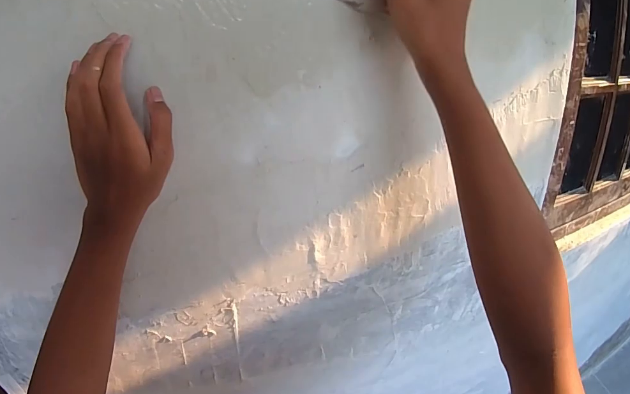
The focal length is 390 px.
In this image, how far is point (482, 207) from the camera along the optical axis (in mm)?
283

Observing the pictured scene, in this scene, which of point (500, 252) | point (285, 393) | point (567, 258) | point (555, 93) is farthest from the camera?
point (567, 258)

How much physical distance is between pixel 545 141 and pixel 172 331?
0.565 m

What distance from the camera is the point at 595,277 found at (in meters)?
0.838

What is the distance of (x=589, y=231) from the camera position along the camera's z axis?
0.694 meters

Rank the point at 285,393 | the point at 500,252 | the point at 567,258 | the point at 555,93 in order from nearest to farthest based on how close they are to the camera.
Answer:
the point at 500,252 → the point at 555,93 → the point at 285,393 → the point at 567,258

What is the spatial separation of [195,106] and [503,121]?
14.15 inches

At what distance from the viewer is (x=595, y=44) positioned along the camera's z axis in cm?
49.9

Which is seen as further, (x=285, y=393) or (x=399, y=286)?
(x=285, y=393)

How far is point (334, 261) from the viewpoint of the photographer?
46.5cm

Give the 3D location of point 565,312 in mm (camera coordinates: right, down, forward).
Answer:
(209, 103, 270)

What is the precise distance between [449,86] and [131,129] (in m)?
0.243

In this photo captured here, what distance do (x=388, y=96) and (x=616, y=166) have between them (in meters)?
0.663

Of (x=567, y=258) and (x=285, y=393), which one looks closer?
(x=285, y=393)

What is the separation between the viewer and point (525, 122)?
454 millimetres

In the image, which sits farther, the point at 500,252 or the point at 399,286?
the point at 399,286

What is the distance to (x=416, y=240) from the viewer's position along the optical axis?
1.606ft

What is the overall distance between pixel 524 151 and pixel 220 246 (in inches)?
16.07

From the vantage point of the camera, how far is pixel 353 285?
499mm

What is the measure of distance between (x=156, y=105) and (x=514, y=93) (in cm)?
40.3

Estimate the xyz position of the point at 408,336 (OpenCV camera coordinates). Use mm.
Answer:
(154, 233, 608)

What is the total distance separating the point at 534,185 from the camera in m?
0.524

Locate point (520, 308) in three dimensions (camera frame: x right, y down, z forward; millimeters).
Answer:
(164, 93, 274)
